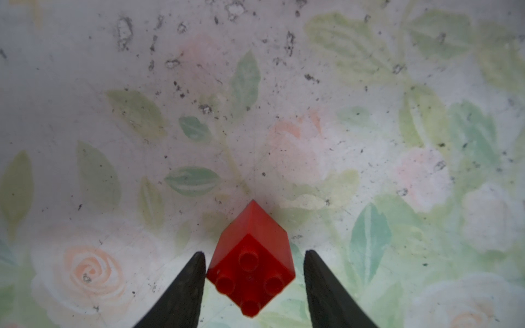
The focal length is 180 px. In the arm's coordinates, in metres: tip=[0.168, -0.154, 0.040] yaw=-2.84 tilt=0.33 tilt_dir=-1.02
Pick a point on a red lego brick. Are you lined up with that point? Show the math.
Red lego brick: pixel (250, 271)
Going straight down, the gripper lands at: (257, 262)
Gap right in the picture ≈ -0.002 m
Gap up in the picture ≈ 0.006 m (measured in the arm's xy plane; from this camera angle, the point appears below the landing spot)
Picture right, in the arm's axes = (cos(yaw), sin(yaw)) = (cos(-2.84), sin(-2.84)) = (-0.955, -0.297)
Picture up, in the arm's axes = (-sin(yaw), cos(yaw)) = (0.297, -0.955)
Move = gap right · picture right + gap up · picture up = -0.002 · (-0.955, -0.297) + 0.006 · (0.297, -0.955) = (0.004, -0.005) m
Target = tip + move = (0.168, -0.154) + (0.004, -0.005) = (0.172, -0.159) m
Distance to move = √(0.004² + (-0.005)²) = 0.006 m
Lined up (within 0.02 m)? 0.006 < 0.02, so yes
